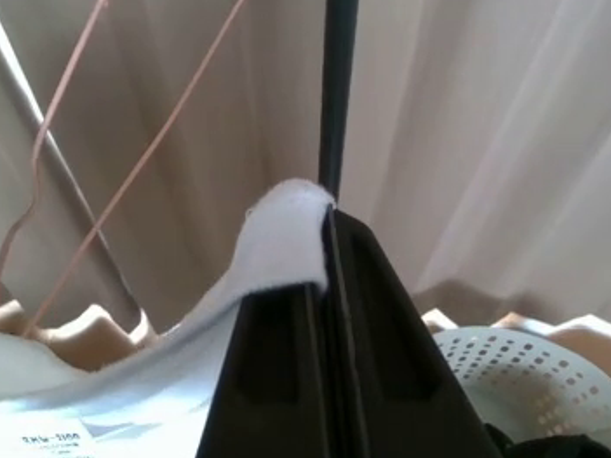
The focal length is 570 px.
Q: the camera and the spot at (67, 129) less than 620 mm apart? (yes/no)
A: No.
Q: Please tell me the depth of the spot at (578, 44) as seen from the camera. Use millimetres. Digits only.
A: 686
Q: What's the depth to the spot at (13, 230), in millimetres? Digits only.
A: 1042
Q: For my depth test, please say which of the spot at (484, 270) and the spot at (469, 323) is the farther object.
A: spot at (469, 323)
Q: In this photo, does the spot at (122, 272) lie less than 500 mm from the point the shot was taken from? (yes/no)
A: No.
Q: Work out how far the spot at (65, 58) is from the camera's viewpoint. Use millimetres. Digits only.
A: 716
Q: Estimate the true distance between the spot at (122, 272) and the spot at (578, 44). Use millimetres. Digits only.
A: 897
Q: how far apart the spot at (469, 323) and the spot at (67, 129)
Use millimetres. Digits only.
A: 1044
